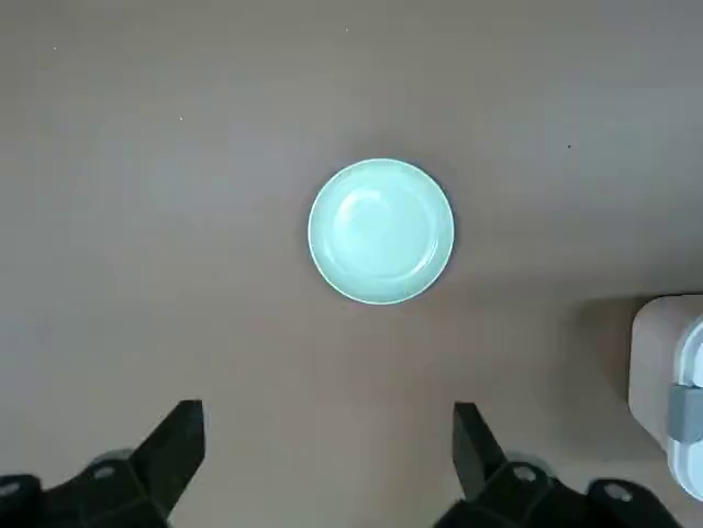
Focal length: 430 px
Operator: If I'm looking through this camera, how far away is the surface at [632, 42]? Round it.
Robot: Looks like 55 cm.
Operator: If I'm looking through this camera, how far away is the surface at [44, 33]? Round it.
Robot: Looks like 59 cm.
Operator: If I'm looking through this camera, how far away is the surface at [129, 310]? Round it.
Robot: Looks like 65 cm.
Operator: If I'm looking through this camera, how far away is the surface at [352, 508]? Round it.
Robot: Looks like 68 cm.
